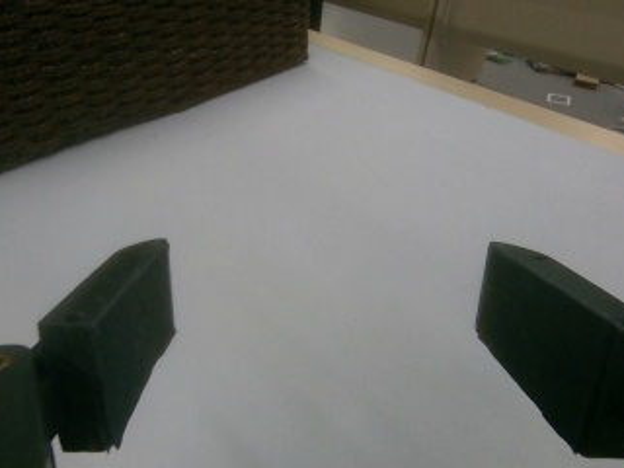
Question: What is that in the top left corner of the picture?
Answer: A dark brown woven basket

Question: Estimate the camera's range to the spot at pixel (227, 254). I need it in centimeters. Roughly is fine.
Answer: 27

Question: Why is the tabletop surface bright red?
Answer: The tabletop surface isn't red; it's a plain whitish colour.

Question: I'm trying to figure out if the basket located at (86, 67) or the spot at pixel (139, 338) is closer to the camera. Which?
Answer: spot at pixel (139, 338)

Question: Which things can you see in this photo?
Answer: I can see two dark gripper fingers, a pale tabletop with a light wooden edge, a brown woven basket, and some small items in the background beyond the table.

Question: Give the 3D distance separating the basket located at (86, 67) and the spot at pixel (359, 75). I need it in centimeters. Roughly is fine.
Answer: 29

